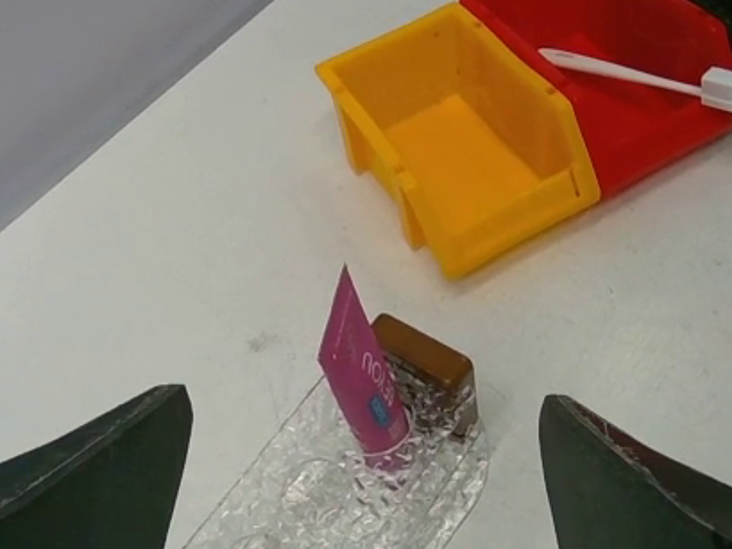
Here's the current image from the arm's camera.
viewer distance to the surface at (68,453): 0.103 m.
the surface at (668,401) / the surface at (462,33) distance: 0.297 m.
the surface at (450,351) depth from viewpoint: 0.356 m.
